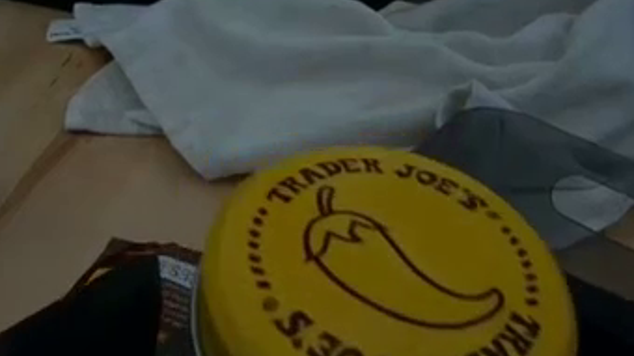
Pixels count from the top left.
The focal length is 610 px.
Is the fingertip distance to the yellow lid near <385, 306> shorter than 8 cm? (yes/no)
yes
